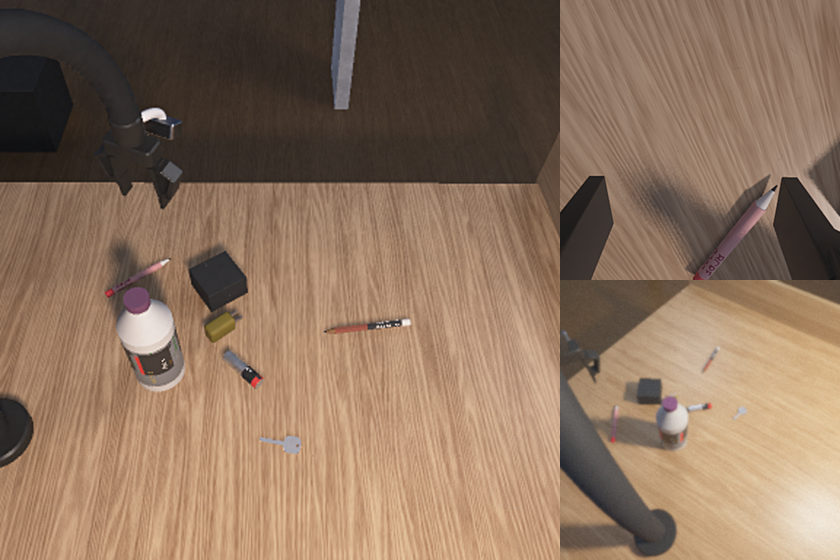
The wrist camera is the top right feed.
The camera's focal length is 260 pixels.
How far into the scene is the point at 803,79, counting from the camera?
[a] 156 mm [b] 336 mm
a
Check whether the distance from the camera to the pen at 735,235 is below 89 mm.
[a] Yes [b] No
b
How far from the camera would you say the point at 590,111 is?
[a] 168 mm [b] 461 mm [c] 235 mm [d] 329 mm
a
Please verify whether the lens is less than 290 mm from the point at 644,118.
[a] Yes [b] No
a
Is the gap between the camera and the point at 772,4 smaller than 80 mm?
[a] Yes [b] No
b
